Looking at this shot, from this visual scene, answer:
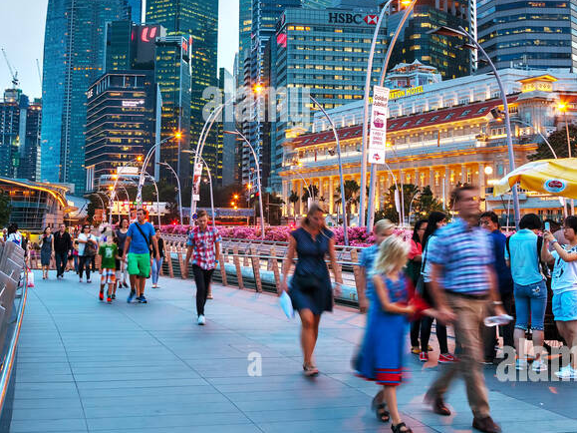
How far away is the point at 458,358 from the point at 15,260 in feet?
53.1

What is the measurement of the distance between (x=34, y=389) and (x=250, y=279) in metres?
16.3

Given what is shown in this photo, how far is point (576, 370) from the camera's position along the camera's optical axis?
8.87 metres

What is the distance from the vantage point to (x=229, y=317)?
15050mm

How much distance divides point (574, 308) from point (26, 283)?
59.3ft

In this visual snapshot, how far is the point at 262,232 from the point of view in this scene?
47.2 metres

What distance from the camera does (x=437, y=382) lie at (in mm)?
7044

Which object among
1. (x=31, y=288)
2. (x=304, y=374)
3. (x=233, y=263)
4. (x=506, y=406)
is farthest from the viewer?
(x=233, y=263)

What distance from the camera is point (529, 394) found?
7.99m

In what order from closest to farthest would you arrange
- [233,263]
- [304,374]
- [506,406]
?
[506,406], [304,374], [233,263]

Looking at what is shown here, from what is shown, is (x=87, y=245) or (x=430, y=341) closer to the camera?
(x=430, y=341)

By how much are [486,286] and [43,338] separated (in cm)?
793

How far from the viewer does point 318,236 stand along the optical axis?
8948 millimetres

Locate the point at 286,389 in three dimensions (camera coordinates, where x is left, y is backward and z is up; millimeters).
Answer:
(32, -8132, -1862)

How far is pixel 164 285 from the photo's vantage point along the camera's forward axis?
2358 centimetres

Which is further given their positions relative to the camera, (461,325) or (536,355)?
(536,355)

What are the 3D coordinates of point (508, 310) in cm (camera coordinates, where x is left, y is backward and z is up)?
(-279, -956, -118)

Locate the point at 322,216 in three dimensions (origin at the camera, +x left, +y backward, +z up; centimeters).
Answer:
(-41, -896, 0)

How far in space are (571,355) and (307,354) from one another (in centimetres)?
308

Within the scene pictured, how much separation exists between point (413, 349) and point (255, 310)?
20.6 ft

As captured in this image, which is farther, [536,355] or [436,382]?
[536,355]

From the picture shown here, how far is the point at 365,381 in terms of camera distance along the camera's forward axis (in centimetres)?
860

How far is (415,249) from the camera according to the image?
34.6 ft
